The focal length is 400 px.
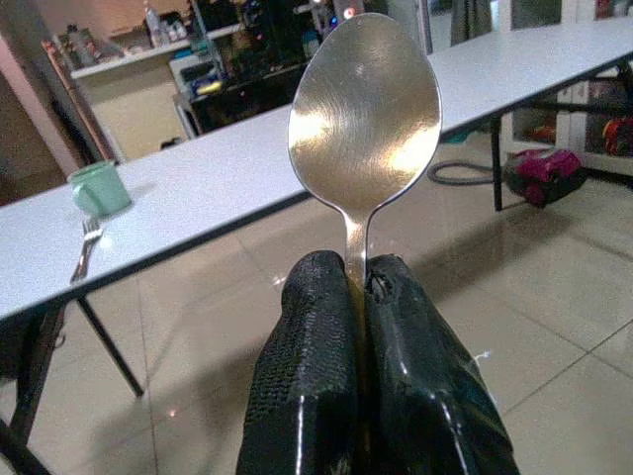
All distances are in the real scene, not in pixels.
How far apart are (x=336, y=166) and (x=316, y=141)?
1.1 centimetres

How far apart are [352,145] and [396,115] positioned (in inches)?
0.59

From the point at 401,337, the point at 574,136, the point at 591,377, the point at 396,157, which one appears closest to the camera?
the point at 401,337

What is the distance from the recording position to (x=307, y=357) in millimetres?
61

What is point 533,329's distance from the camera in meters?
1.07

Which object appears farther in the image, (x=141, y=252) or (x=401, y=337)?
(x=141, y=252)

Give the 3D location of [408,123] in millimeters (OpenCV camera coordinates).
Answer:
(25, -32, 114)

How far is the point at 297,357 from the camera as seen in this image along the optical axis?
6.2 cm

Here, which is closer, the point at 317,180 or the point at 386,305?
the point at 386,305

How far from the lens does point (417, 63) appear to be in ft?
0.38

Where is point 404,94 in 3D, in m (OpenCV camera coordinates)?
(0.024, -0.041, 0.115)

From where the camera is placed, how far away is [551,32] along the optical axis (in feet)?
3.40

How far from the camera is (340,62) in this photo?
0.12 metres

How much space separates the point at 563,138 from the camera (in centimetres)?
152.9

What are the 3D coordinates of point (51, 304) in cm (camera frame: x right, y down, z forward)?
(-32.1, 8.0, 48.4)

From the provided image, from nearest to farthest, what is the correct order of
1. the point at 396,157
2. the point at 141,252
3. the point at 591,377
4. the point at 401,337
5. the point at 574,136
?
the point at 401,337 < the point at 396,157 < the point at 141,252 < the point at 591,377 < the point at 574,136

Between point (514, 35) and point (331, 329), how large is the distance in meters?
1.33

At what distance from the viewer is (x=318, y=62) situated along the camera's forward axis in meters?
0.12

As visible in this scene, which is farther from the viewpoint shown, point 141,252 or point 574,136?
point 574,136

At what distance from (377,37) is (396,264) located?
6.9cm

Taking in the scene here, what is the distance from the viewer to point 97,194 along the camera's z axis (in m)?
0.65

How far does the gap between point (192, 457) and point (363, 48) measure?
3.606ft

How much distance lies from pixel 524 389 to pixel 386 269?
1025 millimetres
